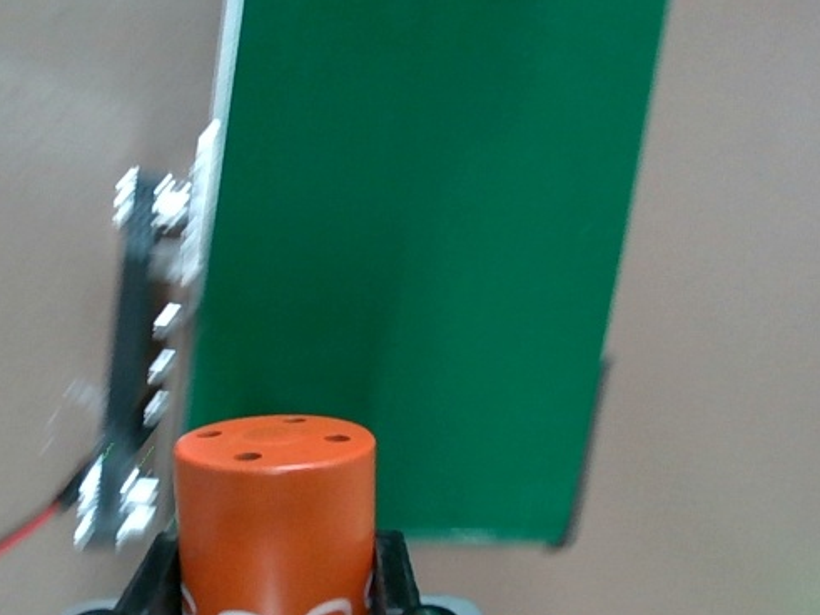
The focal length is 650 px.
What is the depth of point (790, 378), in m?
0.354
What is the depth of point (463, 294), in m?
0.221
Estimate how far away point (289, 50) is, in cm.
19.7
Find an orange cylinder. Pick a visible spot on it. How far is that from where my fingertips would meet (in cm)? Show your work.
Where the fingertips would meet: pixel (280, 566), depth: about 16.4 cm
Orange cylinder: pixel (273, 490), depth: about 12.2 cm
Ahead = object depth - fingertip depth = 12.2 - 16.4 = -4.2 cm
Right of the fingertips: about 0.1 cm
Down from the fingertips: about -3.0 cm
Straight-line distance = sqrt(ahead^2 + right^2 + down^2) = sqrt((-4.2)^2 + 0.1^2 + (-3.0)^2) = 5.2 cm
